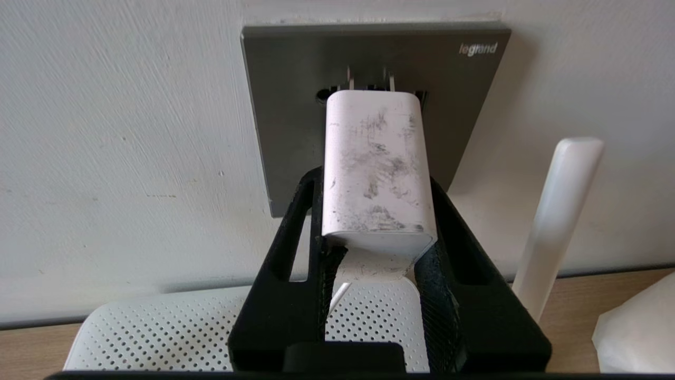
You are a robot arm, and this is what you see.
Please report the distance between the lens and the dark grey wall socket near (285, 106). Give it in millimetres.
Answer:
125 mm
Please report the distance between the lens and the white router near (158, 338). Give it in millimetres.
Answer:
200 mm
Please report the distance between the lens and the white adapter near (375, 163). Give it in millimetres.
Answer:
100 mm
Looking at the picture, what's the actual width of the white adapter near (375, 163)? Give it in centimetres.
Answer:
3.1 cm
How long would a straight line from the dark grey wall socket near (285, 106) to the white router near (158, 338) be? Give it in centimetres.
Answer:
16.4 cm
